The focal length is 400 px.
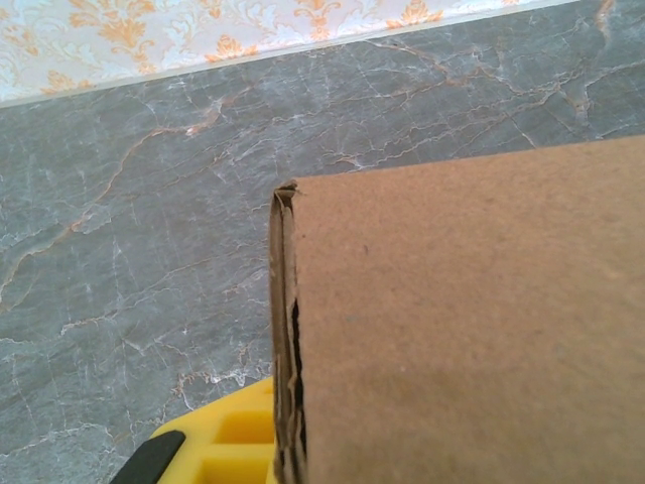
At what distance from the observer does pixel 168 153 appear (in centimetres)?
26.4

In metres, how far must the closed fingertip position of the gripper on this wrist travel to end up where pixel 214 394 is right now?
0.126

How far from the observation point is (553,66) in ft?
0.812

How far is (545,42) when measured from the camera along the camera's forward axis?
25.6cm

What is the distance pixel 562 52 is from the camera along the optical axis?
0.250 metres

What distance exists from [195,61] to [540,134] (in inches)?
9.89

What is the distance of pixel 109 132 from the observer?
0.279 meters

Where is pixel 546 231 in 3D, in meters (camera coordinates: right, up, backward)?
(0.034, 0.002, -0.059)

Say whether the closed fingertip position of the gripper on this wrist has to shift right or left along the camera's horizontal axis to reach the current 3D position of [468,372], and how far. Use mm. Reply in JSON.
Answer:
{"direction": "right", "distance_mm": 18}

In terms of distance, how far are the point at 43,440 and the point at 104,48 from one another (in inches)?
10.43

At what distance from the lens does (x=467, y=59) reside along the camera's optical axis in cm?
25.9

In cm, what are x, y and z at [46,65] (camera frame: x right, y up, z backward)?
(-20.8, 13.6, -30.1)

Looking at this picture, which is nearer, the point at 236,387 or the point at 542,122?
the point at 236,387

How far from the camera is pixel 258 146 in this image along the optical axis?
255mm

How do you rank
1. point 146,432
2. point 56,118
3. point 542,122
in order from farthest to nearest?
point 56,118
point 542,122
point 146,432

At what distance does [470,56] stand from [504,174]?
0.233 metres

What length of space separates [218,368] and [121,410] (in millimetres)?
55

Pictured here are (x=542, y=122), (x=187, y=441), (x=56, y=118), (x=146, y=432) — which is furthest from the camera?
(x=56, y=118)

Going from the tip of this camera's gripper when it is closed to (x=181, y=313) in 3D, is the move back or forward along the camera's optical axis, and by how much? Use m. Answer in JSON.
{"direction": "forward", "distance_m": 0.126}

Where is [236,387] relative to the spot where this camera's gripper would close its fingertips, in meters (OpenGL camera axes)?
(-0.042, -0.038, -0.106)

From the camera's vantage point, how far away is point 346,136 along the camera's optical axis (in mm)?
249

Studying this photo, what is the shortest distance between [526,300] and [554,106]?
0.762 feet

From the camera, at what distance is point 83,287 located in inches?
9.21

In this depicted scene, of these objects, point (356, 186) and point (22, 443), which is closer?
point (356, 186)

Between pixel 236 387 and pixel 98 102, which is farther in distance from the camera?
pixel 98 102

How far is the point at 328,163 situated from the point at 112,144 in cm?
15.4

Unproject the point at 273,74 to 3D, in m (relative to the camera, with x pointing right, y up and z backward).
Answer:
(-0.031, 0.119, -0.278)
